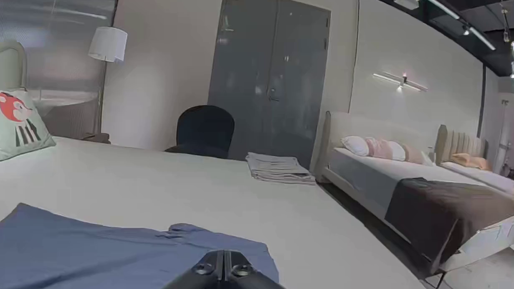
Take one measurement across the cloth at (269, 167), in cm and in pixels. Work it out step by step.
Real span ≈ 30.1 cm
Edges: (248, 165), (309, 172)
Span in the image = √((309 - 248)² + (172 - 165)²) = 61 px
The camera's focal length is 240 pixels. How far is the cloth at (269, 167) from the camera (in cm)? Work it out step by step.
Depth = focal length × real span / span in the image = 240 × 30.1 / 61 = 118.4 cm
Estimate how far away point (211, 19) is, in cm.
260.9
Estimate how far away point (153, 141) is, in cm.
280.6
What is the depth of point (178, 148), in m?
1.817
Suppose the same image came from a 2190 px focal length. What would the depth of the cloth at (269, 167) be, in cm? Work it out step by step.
Depth = focal length × real span / span in the image = 2190 × 30.1 / 61 = 1080.6 cm
